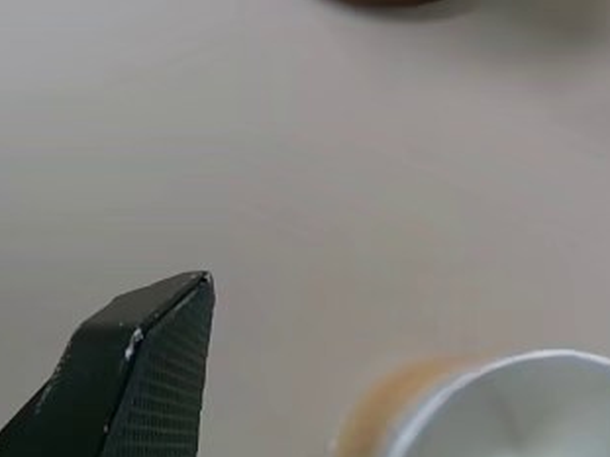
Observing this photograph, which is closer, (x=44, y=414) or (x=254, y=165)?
(x=44, y=414)

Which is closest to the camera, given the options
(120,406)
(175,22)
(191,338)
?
(120,406)

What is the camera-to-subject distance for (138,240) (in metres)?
0.216

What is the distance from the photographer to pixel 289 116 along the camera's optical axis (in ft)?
0.736

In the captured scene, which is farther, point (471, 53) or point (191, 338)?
point (471, 53)

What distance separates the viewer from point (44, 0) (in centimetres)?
21.4

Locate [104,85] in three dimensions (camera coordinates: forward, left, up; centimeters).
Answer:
(21.6, 5.5, 3.9)

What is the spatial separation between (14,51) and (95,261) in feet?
0.199

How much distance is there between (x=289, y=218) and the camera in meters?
0.223

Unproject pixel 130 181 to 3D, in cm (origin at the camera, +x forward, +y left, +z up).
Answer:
(21.6, 4.8, 1.3)

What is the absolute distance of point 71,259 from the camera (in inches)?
8.37

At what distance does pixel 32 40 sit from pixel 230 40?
0.054 metres

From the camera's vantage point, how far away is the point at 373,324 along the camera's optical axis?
0.226 metres

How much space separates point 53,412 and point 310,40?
0.174 metres

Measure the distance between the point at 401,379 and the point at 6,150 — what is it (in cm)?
12.6

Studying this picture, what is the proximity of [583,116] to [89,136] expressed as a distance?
149 millimetres

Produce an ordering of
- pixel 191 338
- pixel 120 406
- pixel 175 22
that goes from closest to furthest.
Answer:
pixel 120 406 → pixel 191 338 → pixel 175 22

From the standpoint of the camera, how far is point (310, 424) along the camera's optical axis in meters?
0.220

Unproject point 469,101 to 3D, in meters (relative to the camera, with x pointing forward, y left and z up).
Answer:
(0.234, -0.050, 0.039)

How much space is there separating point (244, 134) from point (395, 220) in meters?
0.051

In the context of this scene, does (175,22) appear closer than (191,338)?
No

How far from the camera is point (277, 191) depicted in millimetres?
223

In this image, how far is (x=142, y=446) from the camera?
0.075m
